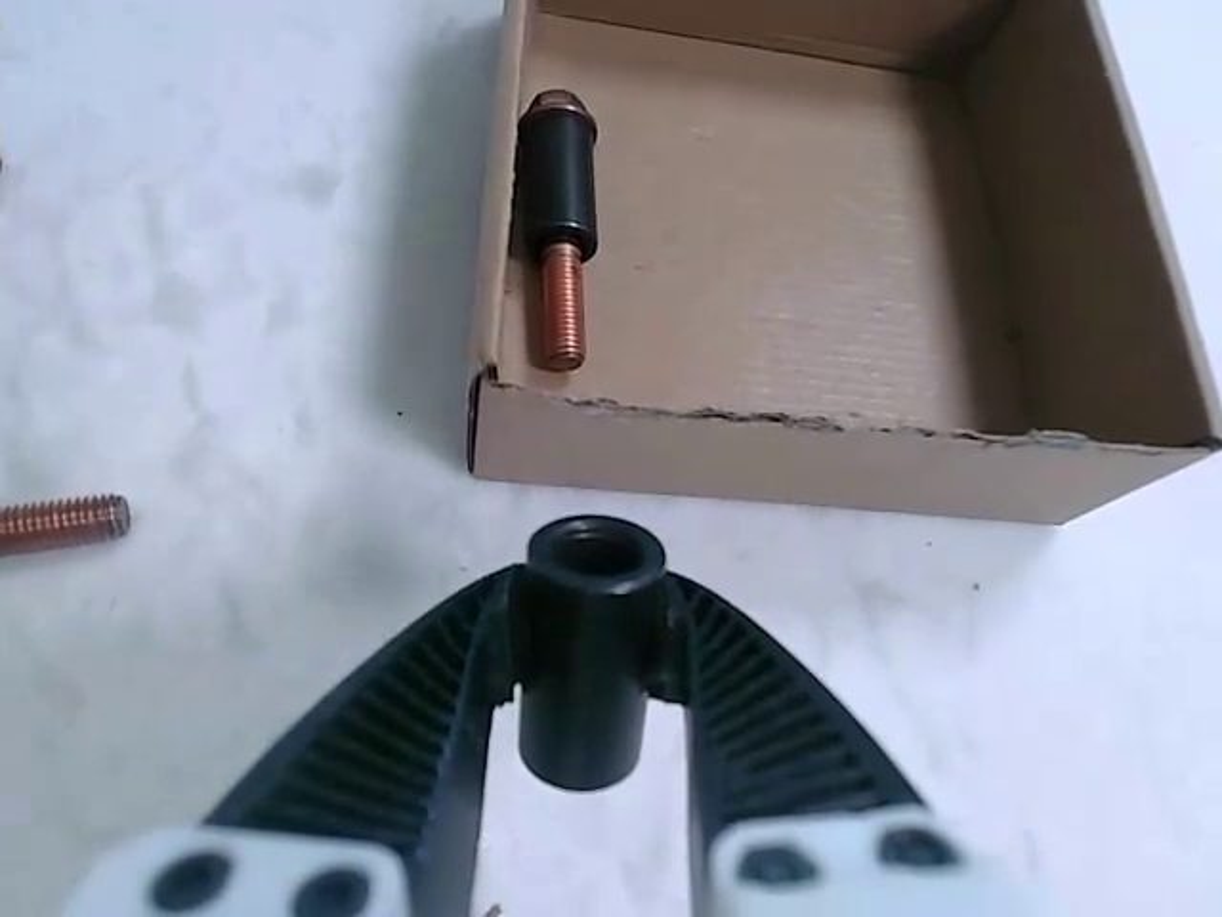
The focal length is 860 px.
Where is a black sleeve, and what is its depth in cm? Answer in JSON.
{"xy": [594, 660], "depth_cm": 12.1}
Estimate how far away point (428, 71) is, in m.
0.239
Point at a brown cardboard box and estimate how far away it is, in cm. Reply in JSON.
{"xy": [766, 459], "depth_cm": 17.9}
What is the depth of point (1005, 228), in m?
0.246
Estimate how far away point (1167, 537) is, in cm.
22.2
